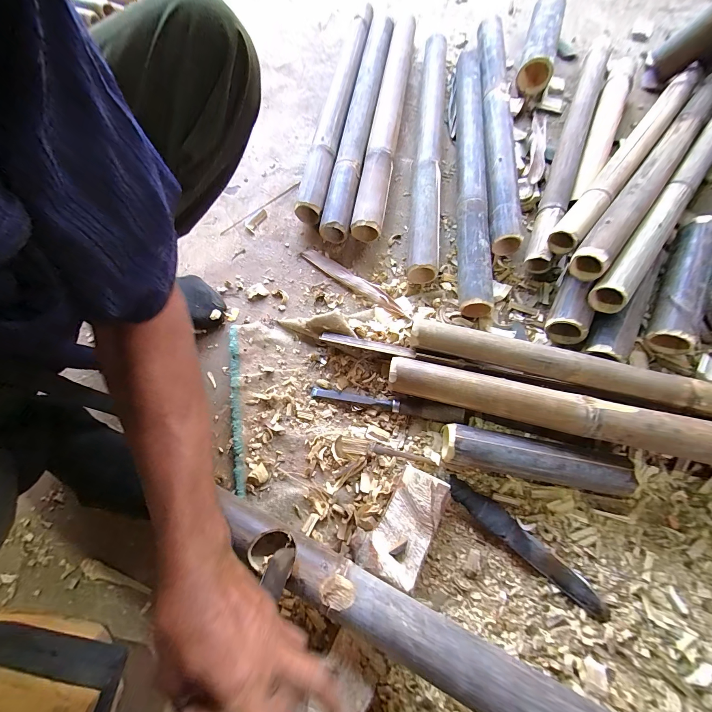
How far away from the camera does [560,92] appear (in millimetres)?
700

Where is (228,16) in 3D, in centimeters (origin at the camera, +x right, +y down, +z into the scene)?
(-11.6, -30.9, 28.3)

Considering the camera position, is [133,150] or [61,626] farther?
[61,626]

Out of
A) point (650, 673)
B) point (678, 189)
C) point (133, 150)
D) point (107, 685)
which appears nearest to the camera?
point (133, 150)

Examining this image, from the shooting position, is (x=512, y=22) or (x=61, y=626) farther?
(x=512, y=22)

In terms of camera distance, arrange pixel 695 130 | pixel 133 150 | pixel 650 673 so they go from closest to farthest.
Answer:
pixel 133 150 < pixel 650 673 < pixel 695 130

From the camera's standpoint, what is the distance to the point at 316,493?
0.467 metres

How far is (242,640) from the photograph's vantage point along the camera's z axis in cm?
23.4

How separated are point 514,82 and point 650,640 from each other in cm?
102.4

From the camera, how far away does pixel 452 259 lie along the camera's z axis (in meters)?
0.589

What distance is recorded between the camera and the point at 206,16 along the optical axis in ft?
0.896

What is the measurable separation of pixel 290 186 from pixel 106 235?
0.537 metres

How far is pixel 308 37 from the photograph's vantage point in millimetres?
802

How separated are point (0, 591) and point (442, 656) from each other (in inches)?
23.43

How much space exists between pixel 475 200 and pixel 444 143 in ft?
0.735

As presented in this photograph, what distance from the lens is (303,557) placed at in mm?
371

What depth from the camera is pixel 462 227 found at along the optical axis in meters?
0.557

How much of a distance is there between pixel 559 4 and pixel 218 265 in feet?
3.155

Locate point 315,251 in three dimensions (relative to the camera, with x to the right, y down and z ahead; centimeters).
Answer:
(-7.8, -20.0, 59.4)

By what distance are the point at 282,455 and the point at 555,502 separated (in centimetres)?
41.0

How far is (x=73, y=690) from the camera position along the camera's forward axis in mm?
332

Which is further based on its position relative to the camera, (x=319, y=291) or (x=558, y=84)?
(x=558, y=84)

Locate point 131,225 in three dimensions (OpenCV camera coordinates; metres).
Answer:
(-0.155, -0.090, 0.215)
